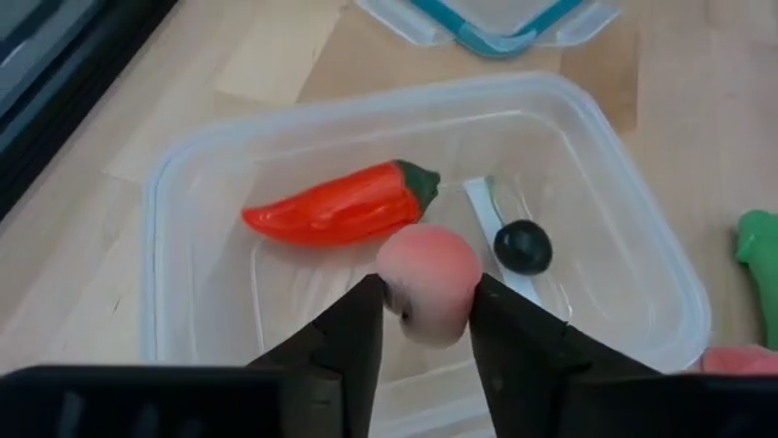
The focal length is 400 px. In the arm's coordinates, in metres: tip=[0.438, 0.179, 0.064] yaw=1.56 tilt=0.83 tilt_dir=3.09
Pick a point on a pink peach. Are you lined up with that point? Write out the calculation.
Pink peach: pixel (428, 282)
Where the gripper would land if lowered straight down: (429, 291)
Error right in the picture ≈ -0.002 m
Error up in the picture ≈ -0.002 m
Picture right, in the arm's axes = (cos(yaw), sin(yaw)) = (cos(1.56), sin(1.56)) = (0.011, 1.000)
Picture up, in the arm's axes = (-sin(yaw), cos(yaw)) = (-1.000, 0.011)
Move = error right × picture right + error up × picture up = -0.002 × (0.011, 1.000) + (-0.002) × (-1.000, 0.011) = (0.002, -0.002) m
Target = tip + move = (0.438, 0.179) + (0.002, -0.002) = (0.440, 0.177) m
Distance to move = √(0.002² + (-0.002)²) = 0.003 m
Lined up (within 0.02 m)? 0.003 < 0.02, so yes
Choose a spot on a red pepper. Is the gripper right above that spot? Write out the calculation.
Red pepper: pixel (334, 208)
Where the gripper would land if lowered straight down: (429, 291)
Error right in the picture ≈ -0.033 m
Error up in the picture ≈ 0.047 m
Picture right, in the arm's axes = (cos(yaw), sin(yaw)) = (cos(1.56), sin(1.56)) = (0.011, 1.000)
Picture up, in the arm's axes = (-sin(yaw), cos(yaw)) = (-1.000, 0.011)
Move = error right × picture right + error up × picture up = -0.033 × (0.011, 1.000) + 0.047 × (-1.000, 0.011) = (-0.047, -0.032) m
Target = tip + move = (0.438, 0.179) + (-0.047, -0.032) = (0.391, 0.147) m
Distance to move = √((-0.047)² + (-0.032)²) = 0.057 m
Lined up (within 0.02 m)? 0.057 ≥ 0.02, so no
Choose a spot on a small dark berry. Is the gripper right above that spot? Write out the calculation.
Small dark berry: pixel (522, 247)
Where the gripper would land if lowered straight down: (429, 291)
Error right in the picture ≈ 0.046 m
Error up in the picture ≈ 0.033 m
Picture right, in the arm's axes = (cos(yaw), sin(yaw)) = (cos(1.56), sin(1.56)) = (0.011, 1.000)
Picture up, in the arm's axes = (-sin(yaw), cos(yaw)) = (-1.000, 0.011)
Move = error right × picture right + error up × picture up = 0.046 × (0.011, 1.000) + 0.033 × (-1.000, 0.011) = (-0.032, 0.046) m
Target = tip + move = (0.438, 0.179) + (-0.032, 0.046) = (0.406, 0.225) m
Distance to move = √((-0.032)² + 0.046²) = 0.056 m
Lined up (within 0.02 m)? 0.056 ≥ 0.02, so no
